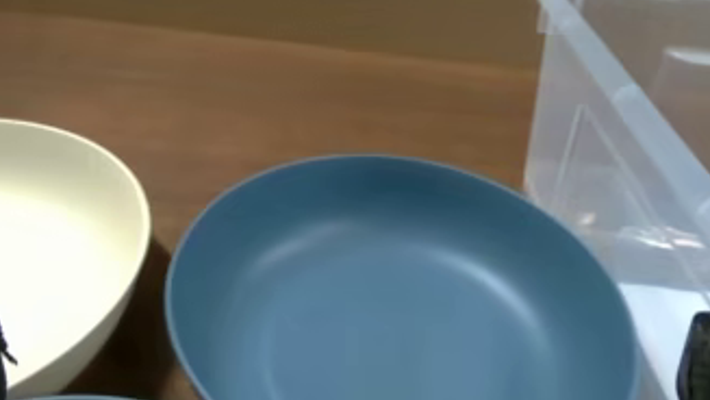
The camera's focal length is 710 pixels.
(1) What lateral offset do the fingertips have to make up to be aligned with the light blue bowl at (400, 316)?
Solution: Just about 2.6 centimeters right.
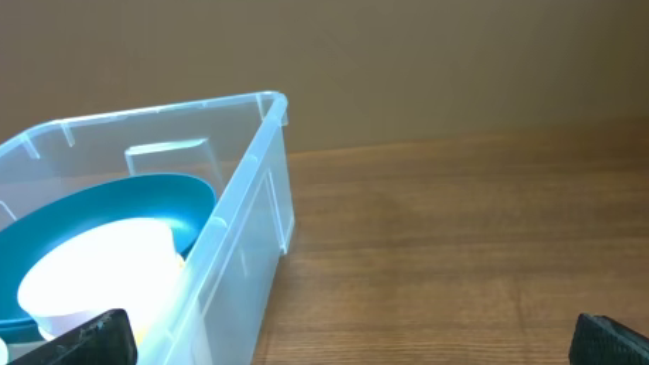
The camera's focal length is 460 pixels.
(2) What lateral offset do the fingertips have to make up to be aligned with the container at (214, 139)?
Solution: Just about 15.8 centimeters left.
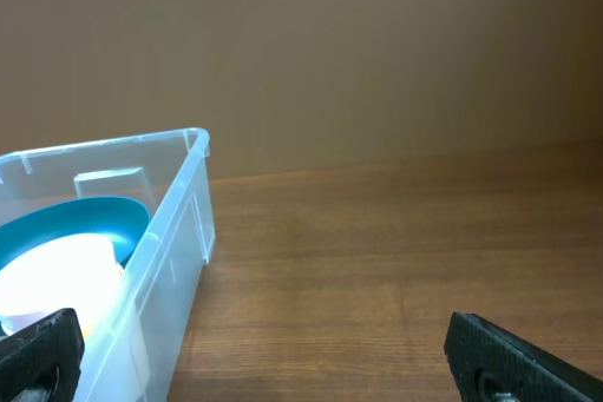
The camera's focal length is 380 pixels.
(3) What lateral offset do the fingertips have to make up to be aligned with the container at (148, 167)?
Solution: Just about 15.8 centimeters left.
